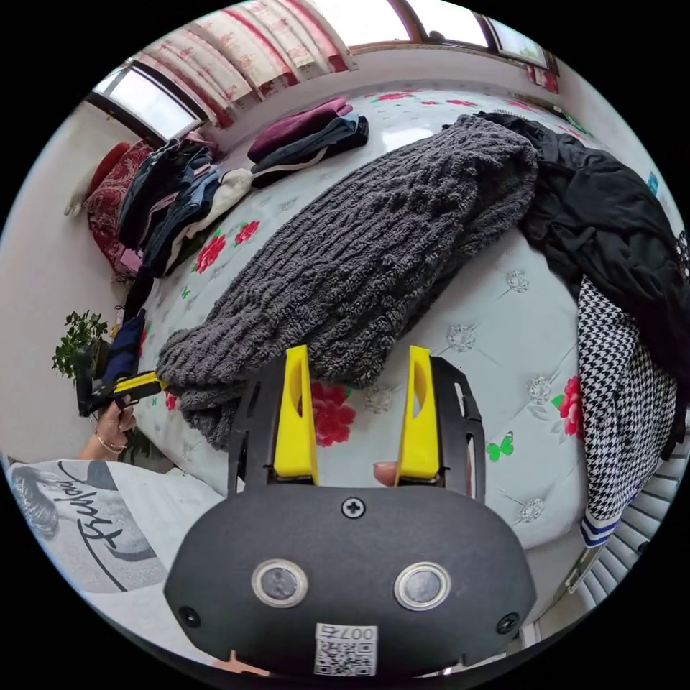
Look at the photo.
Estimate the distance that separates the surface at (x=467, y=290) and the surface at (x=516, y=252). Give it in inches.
4.0 inches
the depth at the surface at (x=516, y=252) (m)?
0.191 meters
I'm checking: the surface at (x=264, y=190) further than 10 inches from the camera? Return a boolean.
true
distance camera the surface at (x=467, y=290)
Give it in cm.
20.5 centimeters
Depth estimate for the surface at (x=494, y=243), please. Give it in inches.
8.0 inches
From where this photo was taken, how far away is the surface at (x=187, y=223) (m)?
0.456 meters
